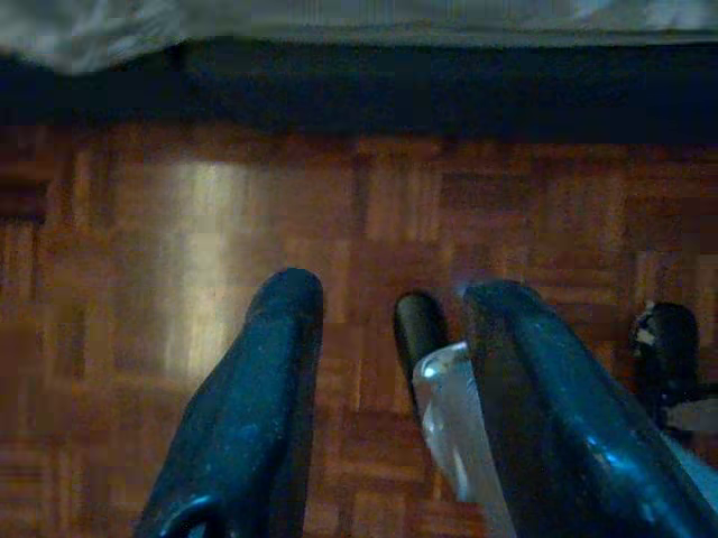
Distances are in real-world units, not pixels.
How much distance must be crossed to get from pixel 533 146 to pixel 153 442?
2.393 ft

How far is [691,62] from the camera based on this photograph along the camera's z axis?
0.392 m

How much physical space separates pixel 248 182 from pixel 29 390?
497mm

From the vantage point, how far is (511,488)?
0.076 metres

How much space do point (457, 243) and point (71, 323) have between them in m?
0.623

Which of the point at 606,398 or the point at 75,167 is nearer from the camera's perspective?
the point at 606,398

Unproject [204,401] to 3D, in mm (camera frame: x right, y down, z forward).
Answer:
(-22, 18, 62)

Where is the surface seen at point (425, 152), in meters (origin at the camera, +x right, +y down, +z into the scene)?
(0.090, -0.169, 0.667)

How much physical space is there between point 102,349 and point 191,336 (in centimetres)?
15.1

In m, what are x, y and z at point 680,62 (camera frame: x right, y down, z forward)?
(0.274, -0.179, 0.392)

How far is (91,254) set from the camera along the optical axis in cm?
72.1

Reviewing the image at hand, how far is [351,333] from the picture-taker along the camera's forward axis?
68.2 centimetres

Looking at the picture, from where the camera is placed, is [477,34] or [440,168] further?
[440,168]

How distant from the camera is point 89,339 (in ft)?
2.365

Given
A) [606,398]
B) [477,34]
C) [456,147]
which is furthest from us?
[456,147]

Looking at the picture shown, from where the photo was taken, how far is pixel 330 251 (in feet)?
2.246

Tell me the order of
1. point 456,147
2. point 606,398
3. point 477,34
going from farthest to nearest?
point 456,147
point 477,34
point 606,398

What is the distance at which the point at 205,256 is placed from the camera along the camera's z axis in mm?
700

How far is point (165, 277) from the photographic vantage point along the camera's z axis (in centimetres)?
70.6

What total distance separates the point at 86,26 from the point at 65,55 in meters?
0.044

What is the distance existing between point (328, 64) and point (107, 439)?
2.182ft

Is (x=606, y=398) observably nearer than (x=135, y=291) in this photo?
Yes

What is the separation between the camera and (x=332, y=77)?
1.420ft
